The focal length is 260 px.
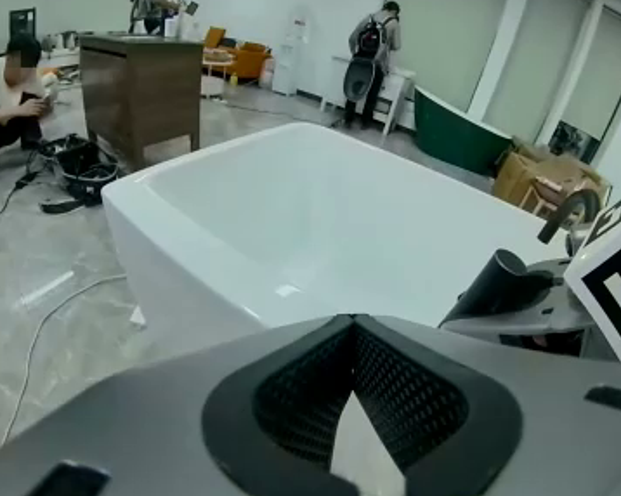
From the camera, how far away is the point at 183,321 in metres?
0.486

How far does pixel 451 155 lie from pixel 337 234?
2.432 m

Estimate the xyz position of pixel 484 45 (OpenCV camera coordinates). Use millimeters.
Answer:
(2152, -2434, 2162)

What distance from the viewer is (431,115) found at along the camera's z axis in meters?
2.453

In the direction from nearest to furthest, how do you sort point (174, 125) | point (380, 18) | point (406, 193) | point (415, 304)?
point (406, 193) → point (415, 304) → point (174, 125) → point (380, 18)

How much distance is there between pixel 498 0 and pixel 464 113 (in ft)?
5.221

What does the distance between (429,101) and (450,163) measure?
2.629 feet

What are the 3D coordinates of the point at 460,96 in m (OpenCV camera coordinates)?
(1.970, -1.940, 2.689)

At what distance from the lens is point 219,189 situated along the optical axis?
653mm

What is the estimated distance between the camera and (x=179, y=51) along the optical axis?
109.8cm

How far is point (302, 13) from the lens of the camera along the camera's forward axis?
9.792 ft

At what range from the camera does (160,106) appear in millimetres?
1231

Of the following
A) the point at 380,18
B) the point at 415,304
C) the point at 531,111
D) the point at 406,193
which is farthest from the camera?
the point at 531,111

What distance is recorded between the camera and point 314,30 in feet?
10.060

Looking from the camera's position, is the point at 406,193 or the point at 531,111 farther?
the point at 531,111

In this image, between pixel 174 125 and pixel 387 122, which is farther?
pixel 387 122

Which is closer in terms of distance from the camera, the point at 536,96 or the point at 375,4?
the point at 536,96

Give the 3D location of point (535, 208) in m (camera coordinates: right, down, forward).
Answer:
(1.582, -0.199, 1.452)

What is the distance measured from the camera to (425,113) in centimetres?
250.1

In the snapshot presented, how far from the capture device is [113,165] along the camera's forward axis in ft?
4.257

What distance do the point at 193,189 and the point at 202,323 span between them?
0.316m

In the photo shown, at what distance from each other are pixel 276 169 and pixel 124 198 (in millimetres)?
483
